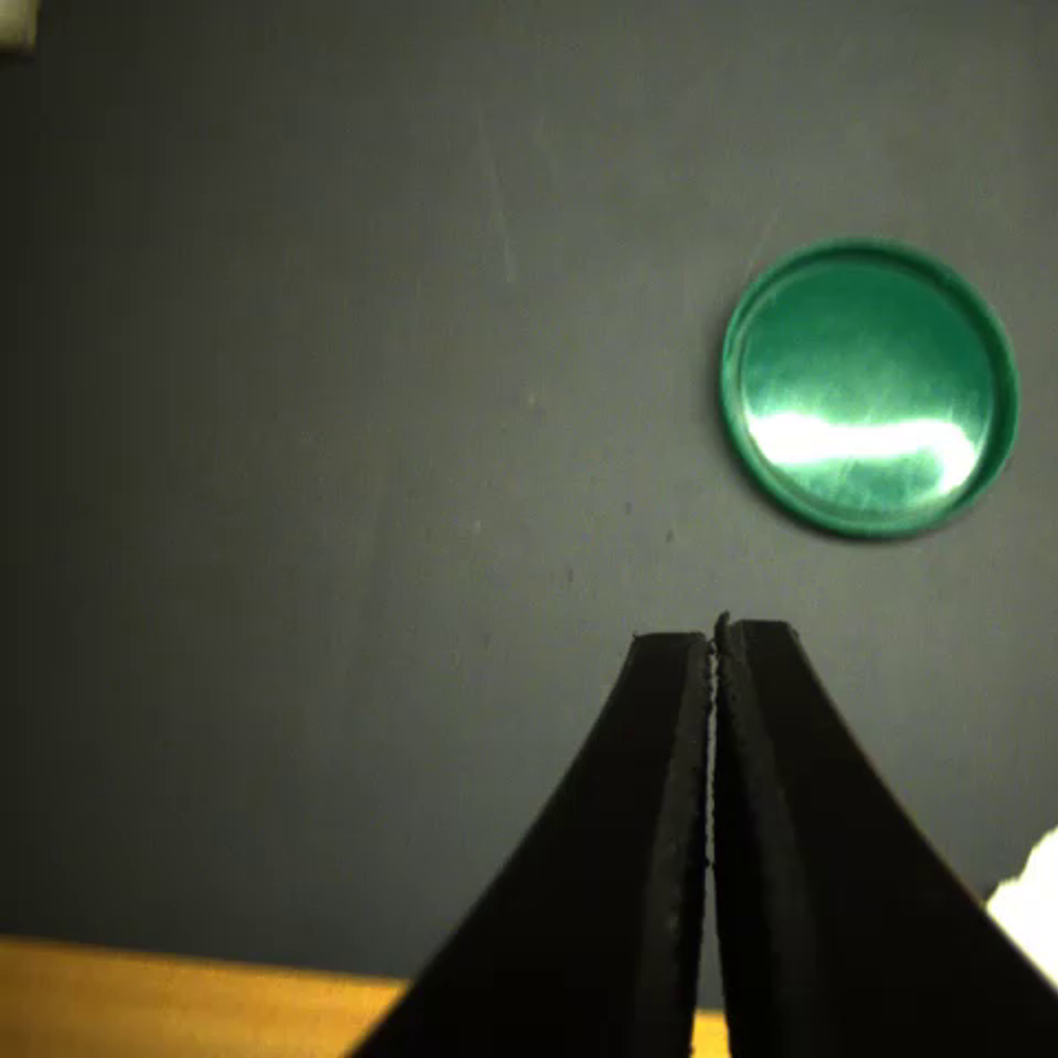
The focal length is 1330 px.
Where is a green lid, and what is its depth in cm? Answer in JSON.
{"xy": [869, 384], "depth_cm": 37.9}
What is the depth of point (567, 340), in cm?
37.6
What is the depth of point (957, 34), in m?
0.434
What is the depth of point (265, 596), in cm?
34.1
